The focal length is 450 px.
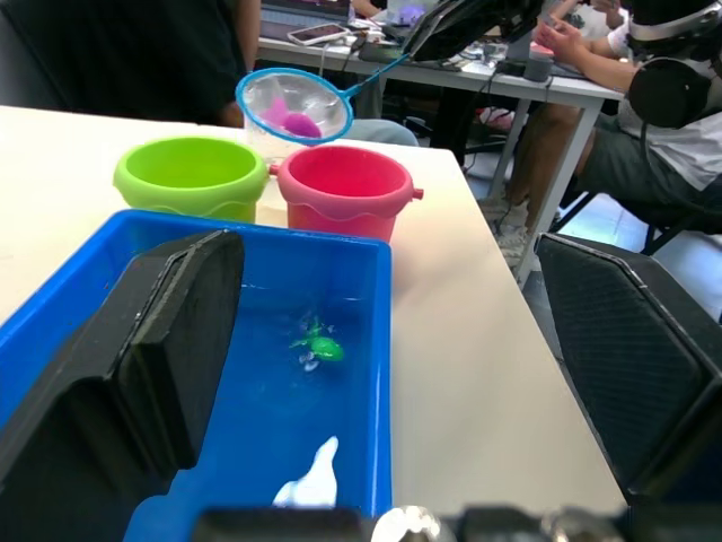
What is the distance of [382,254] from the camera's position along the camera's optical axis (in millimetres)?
299

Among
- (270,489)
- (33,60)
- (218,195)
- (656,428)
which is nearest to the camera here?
(656,428)

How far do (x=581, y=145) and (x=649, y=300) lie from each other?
4.752ft

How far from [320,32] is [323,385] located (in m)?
1.300

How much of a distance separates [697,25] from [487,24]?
0.166 m

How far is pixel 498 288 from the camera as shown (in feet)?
1.361

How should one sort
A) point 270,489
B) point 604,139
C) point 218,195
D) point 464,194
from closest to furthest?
point 270,489 → point 218,195 → point 464,194 → point 604,139

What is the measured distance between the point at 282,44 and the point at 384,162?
0.927 meters

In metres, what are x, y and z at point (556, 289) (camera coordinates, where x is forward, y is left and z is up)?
(0.092, -0.042, -0.004)

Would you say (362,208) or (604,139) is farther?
(604,139)

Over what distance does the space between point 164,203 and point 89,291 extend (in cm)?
8.4

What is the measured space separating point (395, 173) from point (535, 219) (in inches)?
51.21

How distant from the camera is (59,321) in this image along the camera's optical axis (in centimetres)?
24.9

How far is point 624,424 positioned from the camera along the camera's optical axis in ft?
0.228

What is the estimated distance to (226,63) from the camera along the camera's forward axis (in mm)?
906

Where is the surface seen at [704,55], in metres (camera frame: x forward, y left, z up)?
(0.333, -0.269, 0.165)

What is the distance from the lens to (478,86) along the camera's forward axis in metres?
1.198

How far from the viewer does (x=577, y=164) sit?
1.408m

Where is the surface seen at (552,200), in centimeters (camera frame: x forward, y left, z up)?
(144.2, -64.2, 22.8)

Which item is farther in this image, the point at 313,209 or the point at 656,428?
the point at 313,209

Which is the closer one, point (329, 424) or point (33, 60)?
point (329, 424)

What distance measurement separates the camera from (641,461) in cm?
6.6

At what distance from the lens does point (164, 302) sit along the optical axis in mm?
63
